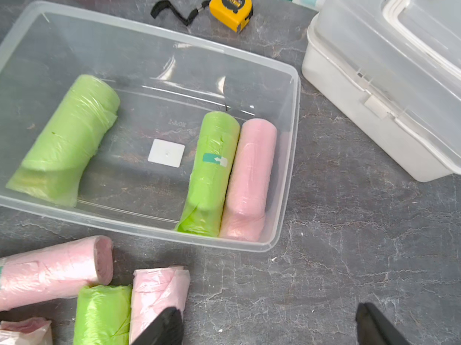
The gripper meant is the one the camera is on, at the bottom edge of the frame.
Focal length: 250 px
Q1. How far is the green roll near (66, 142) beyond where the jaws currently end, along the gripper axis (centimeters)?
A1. 19.6 cm.

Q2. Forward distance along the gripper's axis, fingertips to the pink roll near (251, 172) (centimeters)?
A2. 20.5 cm.

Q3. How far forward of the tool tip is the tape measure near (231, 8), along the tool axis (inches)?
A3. 15.6 in.

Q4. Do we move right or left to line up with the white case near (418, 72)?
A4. Right.

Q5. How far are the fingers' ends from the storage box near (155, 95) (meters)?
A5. 0.345 m.

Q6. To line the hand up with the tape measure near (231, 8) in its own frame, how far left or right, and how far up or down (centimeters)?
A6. Left: 6.0 cm, then up: 14.3 cm.

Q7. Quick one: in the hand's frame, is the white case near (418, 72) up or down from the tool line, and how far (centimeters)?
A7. Up: 6.8 cm.

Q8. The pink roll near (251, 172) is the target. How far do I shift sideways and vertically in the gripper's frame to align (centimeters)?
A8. Left: 2.1 cm, then down: 3.1 cm.

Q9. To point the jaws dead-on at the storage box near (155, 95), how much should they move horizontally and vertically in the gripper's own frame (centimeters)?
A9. Left: 16.0 cm, then up: 3.5 cm.

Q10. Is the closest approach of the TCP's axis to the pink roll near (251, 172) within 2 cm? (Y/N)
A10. N.

